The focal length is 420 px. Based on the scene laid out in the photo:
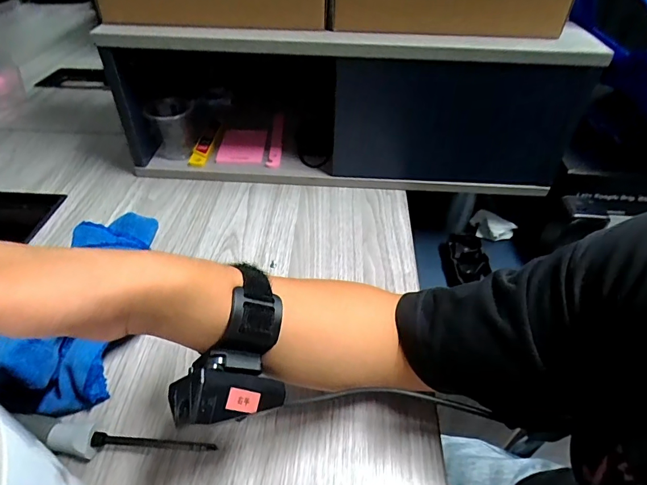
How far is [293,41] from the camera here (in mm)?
483

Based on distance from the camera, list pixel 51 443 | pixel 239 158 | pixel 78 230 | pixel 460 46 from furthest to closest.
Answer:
pixel 239 158
pixel 460 46
pixel 78 230
pixel 51 443

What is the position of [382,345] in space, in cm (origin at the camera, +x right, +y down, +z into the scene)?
(4.5, 7.8, 31.7)

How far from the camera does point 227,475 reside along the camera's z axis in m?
0.327

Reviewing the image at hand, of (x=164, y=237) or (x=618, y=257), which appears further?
(x=164, y=237)

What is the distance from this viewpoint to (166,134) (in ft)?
2.042

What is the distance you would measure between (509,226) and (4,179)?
76.7cm

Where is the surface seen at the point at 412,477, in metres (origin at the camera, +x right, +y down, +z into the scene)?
(0.070, 0.186, 0.330)

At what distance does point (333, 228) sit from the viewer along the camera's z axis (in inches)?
21.33

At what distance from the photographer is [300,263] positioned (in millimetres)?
494

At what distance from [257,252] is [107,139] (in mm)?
403

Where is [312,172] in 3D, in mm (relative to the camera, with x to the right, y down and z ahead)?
(-16, -102, 606)

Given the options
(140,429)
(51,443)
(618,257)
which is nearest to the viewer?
(618,257)

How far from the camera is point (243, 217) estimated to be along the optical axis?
55.9 centimetres

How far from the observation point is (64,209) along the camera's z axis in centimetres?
55.8

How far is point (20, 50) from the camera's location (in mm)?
1388

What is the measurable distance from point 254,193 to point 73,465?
38.1cm

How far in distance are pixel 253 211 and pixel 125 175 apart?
208 mm

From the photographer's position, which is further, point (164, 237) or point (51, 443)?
point (164, 237)

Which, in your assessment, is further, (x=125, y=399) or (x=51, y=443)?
(x=125, y=399)

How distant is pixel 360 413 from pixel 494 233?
429 mm

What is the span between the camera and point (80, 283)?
0.192 metres

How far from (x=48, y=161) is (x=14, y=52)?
108.4 centimetres
